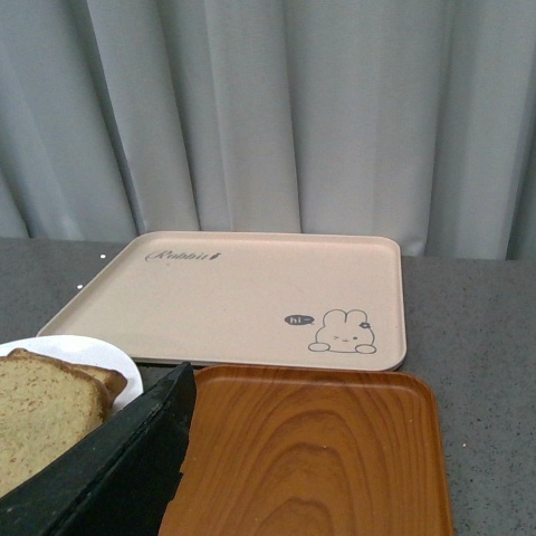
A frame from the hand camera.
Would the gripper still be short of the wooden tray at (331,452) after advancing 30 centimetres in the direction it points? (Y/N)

N

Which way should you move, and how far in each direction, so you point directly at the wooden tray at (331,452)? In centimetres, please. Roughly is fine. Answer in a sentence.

You'd go 1 centimetre to the left and 23 centimetres down.

